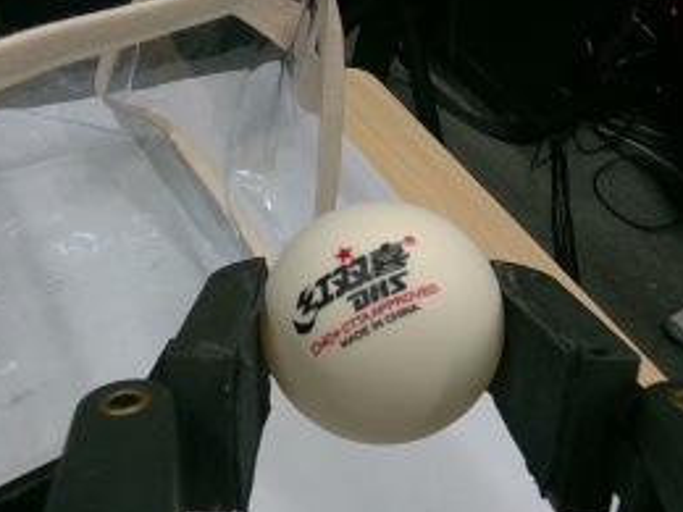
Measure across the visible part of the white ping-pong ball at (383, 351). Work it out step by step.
Real span ≈ 3.8 cm
Edges: (383, 203), (383, 442)
Span in the image = 442 - 203 = 239 px
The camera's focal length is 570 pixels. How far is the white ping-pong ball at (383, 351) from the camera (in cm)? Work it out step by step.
Depth = focal length · real span / span in the image = 570 · 3.8 / 239 = 9.1 cm
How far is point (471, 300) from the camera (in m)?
0.087
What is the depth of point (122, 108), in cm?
38.8
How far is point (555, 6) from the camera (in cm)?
137.4
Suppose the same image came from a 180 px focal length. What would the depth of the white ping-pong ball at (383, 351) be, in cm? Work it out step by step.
Depth = focal length · real span / span in the image = 180 · 3.8 / 239 = 2.9 cm
